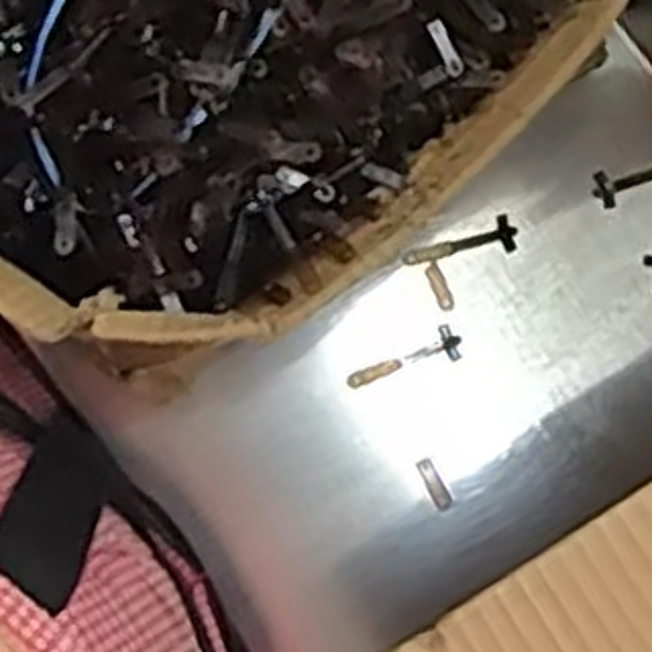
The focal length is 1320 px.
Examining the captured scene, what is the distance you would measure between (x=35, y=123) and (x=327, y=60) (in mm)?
111

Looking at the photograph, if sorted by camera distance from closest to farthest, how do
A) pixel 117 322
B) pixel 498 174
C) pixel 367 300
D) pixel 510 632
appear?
pixel 510 632
pixel 117 322
pixel 498 174
pixel 367 300

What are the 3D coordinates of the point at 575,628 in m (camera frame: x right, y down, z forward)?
(0.076, 0.091, 0.412)

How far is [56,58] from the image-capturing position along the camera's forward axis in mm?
480

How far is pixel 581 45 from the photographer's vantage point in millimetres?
466

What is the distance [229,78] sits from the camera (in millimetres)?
476

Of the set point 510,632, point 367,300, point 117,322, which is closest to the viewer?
point 510,632

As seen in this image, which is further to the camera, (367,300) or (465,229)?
(367,300)

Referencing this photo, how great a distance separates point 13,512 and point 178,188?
130 millimetres

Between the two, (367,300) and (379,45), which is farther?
(367,300)

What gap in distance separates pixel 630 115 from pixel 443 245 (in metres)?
0.104

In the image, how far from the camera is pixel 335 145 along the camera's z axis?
0.483 metres

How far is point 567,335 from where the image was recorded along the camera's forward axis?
58.4 cm

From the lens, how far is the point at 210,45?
1.574ft

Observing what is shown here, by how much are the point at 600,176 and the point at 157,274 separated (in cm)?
21.3

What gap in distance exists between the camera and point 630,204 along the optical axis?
1.932ft

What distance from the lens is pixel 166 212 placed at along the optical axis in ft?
1.608

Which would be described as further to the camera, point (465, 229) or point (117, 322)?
point (465, 229)

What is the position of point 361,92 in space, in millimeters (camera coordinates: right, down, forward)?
(14, -88, 494)

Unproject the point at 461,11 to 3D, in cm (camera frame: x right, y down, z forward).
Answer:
(5.1, -11.9, 49.3)

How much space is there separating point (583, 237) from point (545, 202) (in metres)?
0.023

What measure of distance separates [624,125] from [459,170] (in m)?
0.155

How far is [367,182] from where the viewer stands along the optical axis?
48.9 centimetres
